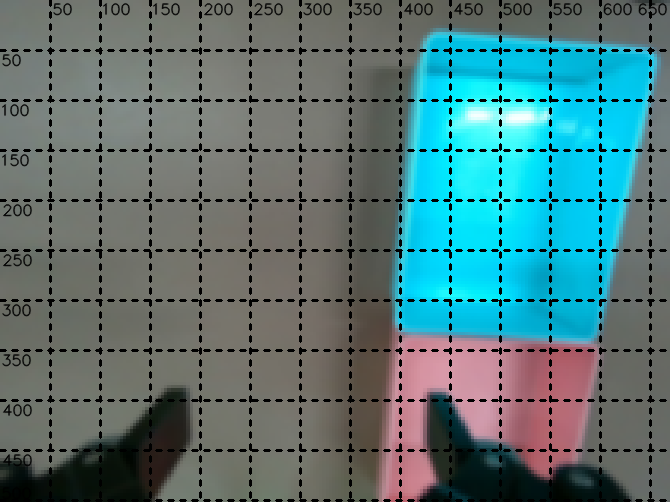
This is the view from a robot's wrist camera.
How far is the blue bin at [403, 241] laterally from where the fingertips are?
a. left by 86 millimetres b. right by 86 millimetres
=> b
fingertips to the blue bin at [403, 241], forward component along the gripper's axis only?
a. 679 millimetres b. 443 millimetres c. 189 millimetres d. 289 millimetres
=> d
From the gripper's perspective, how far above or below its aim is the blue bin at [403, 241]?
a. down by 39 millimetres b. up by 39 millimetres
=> b
